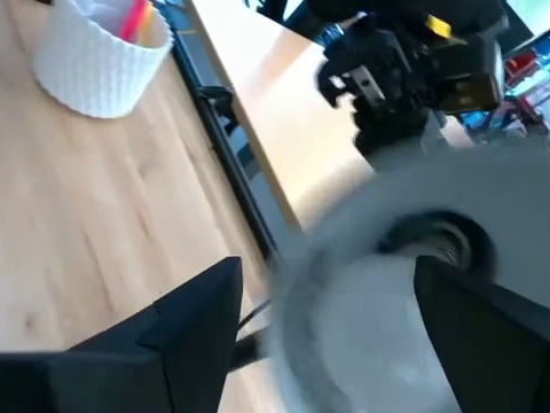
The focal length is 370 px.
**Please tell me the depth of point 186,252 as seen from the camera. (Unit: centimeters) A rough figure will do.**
~46 cm

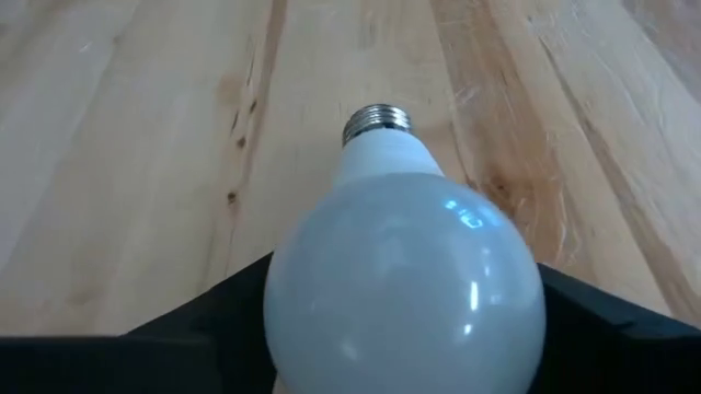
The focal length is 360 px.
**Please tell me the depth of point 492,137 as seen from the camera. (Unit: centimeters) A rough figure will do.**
~13 cm

